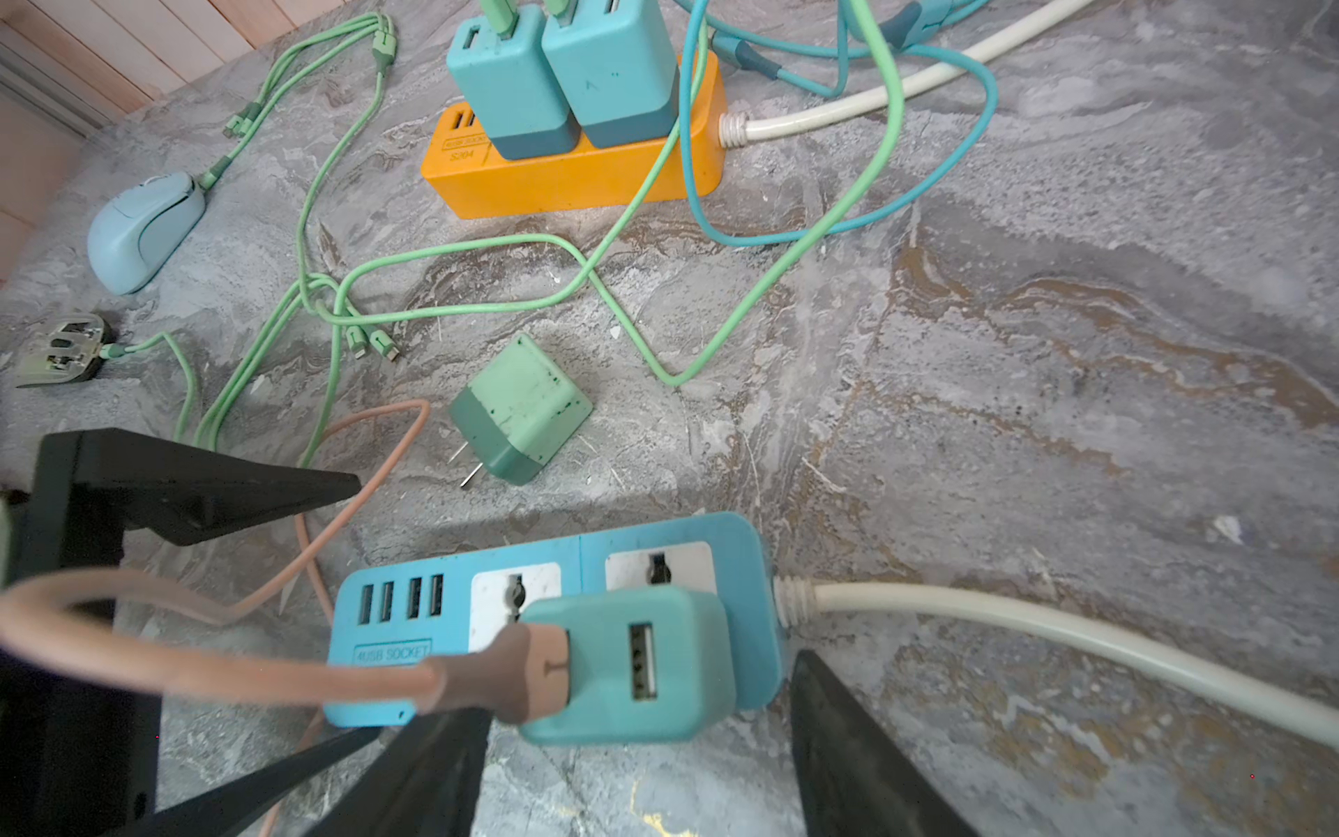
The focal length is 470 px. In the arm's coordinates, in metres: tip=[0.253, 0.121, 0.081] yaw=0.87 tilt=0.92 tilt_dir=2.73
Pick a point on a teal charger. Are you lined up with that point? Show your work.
Teal charger: pixel (653, 667)
Spot straight below the gripper: (645, 679)
Error right in the image ≈ 0.002 m
Error up in the image ≈ 0.002 m
Image right, in the arm's axes = (cos(yaw), sin(yaw)) = (cos(0.87), sin(0.87)) = (0.645, 0.764)
Image up, in the arm's axes = (-sin(yaw), cos(yaw)) = (-0.764, 0.645)
Move = error right × image right + error up × image up = 0.002 × (0.645, 0.764) + 0.002 × (-0.764, 0.645) = (0.000, 0.003) m
Goal = tip + move = (0.253, 0.121) + (0.000, 0.003) = (0.253, 0.124) m
Distance to move = √(0.000² + 0.003²) = 0.003 m
Lined up (within 0.02 m)? 0.003 < 0.02, so yes
